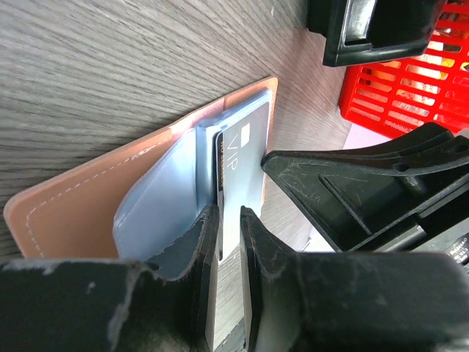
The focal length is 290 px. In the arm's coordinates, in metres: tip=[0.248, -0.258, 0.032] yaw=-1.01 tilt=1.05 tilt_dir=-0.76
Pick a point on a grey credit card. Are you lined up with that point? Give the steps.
Grey credit card: at (242, 144)
Where the gripper would land, going straight down: (196, 199)
Error right in the picture ~ 0.025 m
Error up in the picture ~ 0.026 m
Picture right, in the arm's axes = (cos(yaw), sin(yaw)) = (cos(-1.01), sin(-1.01)) = (0.532, -0.847)
Picture up, in the arm's axes = (-sin(yaw), cos(yaw)) = (0.847, 0.532)
Move = error right * picture right + error up * picture up = 0.025 * (0.532, -0.847) + 0.026 * (0.847, 0.532) = (0.035, -0.007) m
Goal = tip + move = (0.248, -0.258) + (0.035, -0.007) = (0.283, -0.265) m
Length of the move = sqrt(0.035**2 + (-0.007)**2) = 0.036 m
Lined up (within 0.02 m)? 0.036 >= 0.02, so no
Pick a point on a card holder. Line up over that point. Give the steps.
Card holder: at (61, 218)
Where the gripper would land, going straight down: (196, 199)
Error right in the picture ~ -0.065 m
Error up in the picture ~ 0.045 m, ignoring height (the point only appears below the landing spot because of the viewpoint)
Picture right, in the arm's axes = (cos(yaw), sin(yaw)) = (cos(-1.01), sin(-1.01)) = (0.532, -0.847)
Picture up, in the arm's axes = (-sin(yaw), cos(yaw)) = (0.847, 0.532)
Move = error right * picture right + error up * picture up = -0.065 * (0.532, -0.847) + 0.045 * (0.847, 0.532) = (0.004, 0.079) m
Goal = tip + move = (0.248, -0.258) + (0.004, 0.079) = (0.252, -0.179) m
Length of the move = sqrt(0.004**2 + 0.079**2) = 0.079 m
Already lined up (within 0.02 m)? 0.079 >= 0.02, so no
